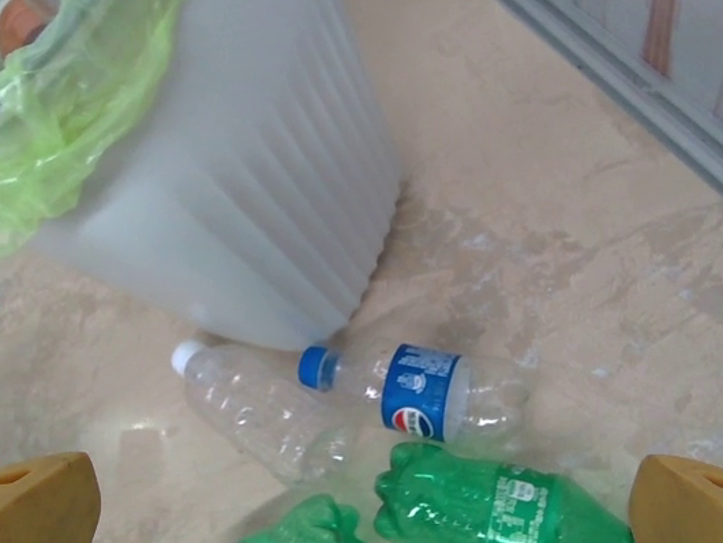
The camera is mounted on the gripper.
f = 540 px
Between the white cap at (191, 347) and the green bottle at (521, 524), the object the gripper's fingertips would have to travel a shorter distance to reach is the green bottle.
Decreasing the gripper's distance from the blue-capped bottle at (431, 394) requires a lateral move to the right.
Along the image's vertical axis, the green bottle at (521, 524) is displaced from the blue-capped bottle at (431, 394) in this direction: down.
